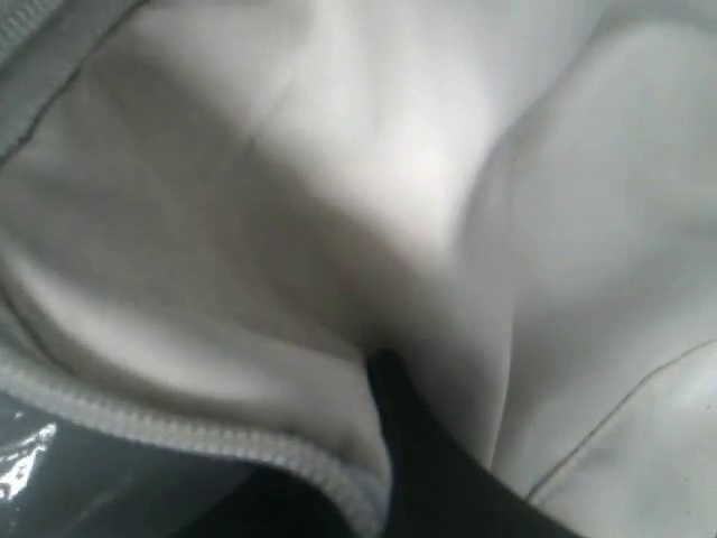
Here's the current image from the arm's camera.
depth reading for the surface at (648,322)	14.1 centimeters
zipper tape (x, y)	(168,432)
